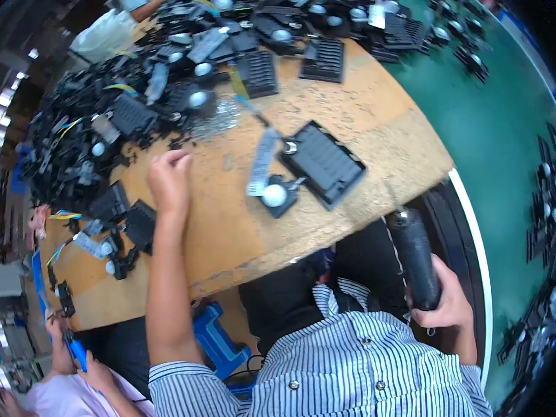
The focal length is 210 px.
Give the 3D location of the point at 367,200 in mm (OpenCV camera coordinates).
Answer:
(119, -11, 267)

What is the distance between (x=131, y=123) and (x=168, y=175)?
0.184m

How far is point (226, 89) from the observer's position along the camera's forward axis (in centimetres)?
32.4

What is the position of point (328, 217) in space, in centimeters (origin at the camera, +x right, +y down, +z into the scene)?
(6.5, 1.2, 27.1)

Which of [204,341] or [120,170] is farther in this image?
[204,341]

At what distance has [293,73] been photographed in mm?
304

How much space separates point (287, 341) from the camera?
0.320 meters

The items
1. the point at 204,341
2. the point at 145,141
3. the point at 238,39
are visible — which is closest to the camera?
the point at 238,39

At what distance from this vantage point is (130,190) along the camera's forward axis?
34.8 cm

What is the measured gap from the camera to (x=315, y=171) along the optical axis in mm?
262

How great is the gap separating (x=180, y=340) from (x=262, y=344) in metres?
0.220

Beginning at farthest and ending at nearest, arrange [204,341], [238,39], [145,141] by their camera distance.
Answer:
[204,341]
[145,141]
[238,39]

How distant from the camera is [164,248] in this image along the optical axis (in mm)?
248

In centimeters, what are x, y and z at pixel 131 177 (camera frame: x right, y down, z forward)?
(-29.1, -6.5, 35.0)

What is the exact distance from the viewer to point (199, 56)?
0.900ft

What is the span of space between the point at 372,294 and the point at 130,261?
1.407ft

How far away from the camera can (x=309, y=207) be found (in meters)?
0.282

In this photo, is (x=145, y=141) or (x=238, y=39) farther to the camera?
(x=145, y=141)

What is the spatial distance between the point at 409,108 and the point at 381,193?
6.15 inches

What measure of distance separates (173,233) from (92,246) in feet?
0.711

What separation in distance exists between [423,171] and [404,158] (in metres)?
0.034

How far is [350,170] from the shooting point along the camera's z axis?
0.847 feet

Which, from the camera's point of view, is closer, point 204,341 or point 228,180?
point 228,180
